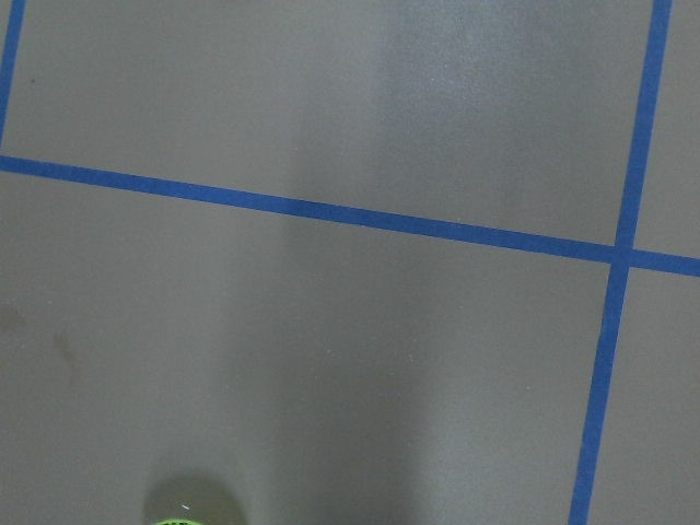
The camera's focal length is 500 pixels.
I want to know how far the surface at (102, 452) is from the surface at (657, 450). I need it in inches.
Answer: 13.2
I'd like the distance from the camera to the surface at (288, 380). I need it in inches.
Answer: 12.2
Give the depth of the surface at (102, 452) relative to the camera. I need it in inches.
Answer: 12.7
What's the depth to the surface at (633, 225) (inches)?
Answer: 11.4
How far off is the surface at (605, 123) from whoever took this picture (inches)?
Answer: 11.5
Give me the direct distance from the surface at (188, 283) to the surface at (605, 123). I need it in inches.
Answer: 10.5
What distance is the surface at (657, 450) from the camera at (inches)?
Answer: 11.2
